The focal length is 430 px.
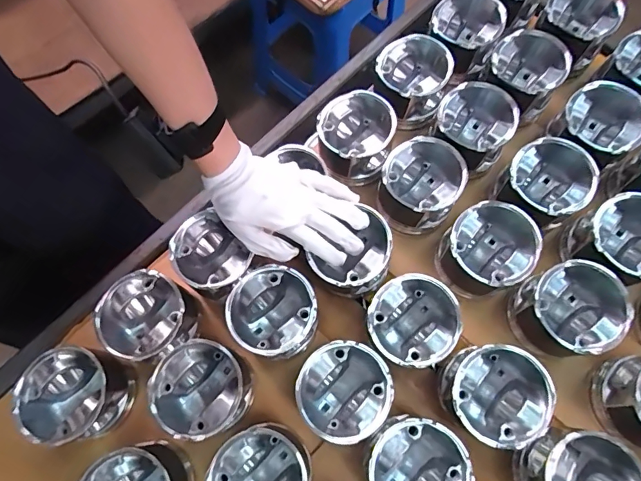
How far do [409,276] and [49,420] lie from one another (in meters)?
0.41

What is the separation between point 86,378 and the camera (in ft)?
1.53

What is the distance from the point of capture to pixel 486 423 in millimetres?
445

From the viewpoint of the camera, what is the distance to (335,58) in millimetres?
990

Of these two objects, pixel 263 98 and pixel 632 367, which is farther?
pixel 263 98

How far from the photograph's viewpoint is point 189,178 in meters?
1.35

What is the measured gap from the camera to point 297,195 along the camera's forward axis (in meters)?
0.47

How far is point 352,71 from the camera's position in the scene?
63.9 centimetres

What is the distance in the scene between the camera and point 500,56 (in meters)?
0.56

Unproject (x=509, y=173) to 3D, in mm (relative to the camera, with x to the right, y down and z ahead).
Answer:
(218, -78, 502)

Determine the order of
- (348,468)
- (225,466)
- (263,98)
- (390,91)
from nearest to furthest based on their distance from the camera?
1. (225,466)
2. (348,468)
3. (390,91)
4. (263,98)

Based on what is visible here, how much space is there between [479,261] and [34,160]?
0.52 metres

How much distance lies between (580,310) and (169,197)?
3.952 ft

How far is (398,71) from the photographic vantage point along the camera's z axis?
57.9 centimetres

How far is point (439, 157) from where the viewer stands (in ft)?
1.69

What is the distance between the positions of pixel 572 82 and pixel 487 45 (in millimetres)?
154

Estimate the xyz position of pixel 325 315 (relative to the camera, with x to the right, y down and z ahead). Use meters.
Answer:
(0.006, 0.092, 0.527)

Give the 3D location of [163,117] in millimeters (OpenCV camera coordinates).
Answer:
(-144, -114, 391)

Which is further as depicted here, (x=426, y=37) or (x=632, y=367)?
(x=426, y=37)

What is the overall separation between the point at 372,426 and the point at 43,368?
34.0cm

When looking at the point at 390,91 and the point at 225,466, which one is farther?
the point at 390,91

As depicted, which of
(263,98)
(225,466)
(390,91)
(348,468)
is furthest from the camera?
(263,98)

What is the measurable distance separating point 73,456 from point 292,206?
0.37 m
